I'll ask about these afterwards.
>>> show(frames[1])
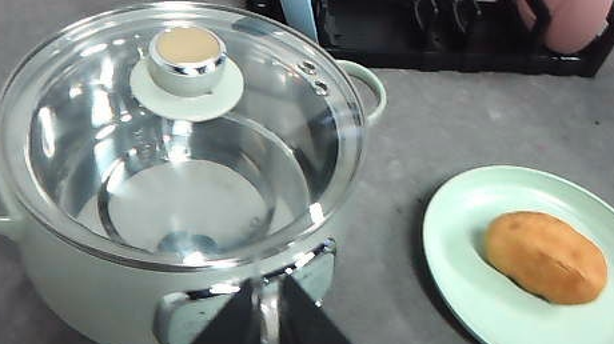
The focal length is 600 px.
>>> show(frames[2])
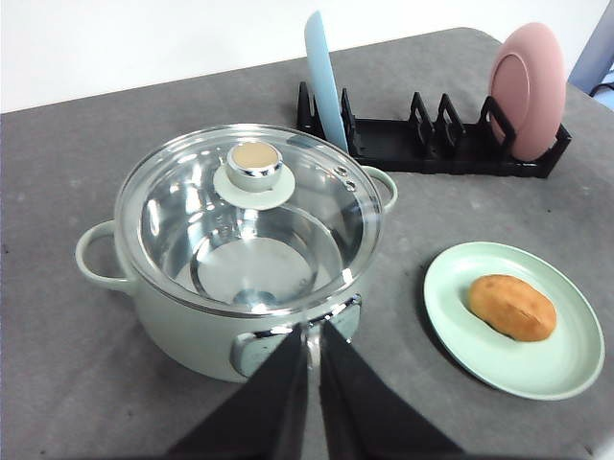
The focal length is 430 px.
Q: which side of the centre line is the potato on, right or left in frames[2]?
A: right
